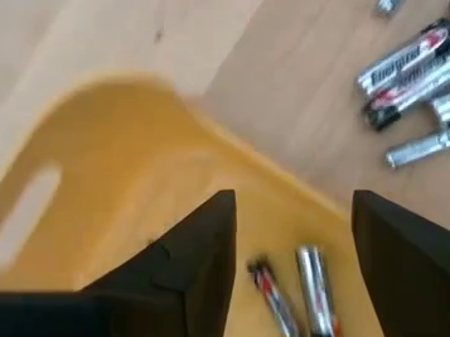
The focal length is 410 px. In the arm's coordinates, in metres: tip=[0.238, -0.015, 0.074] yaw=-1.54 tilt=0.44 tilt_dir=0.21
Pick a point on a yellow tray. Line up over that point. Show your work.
Yellow tray: pixel (124, 167)
Spot straight below the gripper: (295, 194)
Error right in the image ≈ -0.078 m
Error up in the image ≈ 0.013 m
Image right, in the arm's axes = (cos(yaw), sin(yaw)) = (cos(-1.54), sin(-1.54)) = (0.031, -1.000)
Image up, in the arm's axes = (-sin(yaw), cos(yaw)) = (1.000, 0.031)
Move = error right × image right + error up × image up = -0.078 × (0.031, -1.000) + 0.013 × (1.000, 0.031) = (0.011, 0.078) m
Target = tip + move = (0.238, -0.015) + (0.011, 0.078) = (0.249, 0.063) m
Length of the move = √(0.011² + 0.078²) = 0.079 m
Lined up to begin with (within 0.02 m)? 0.079 ≥ 0.02, so no
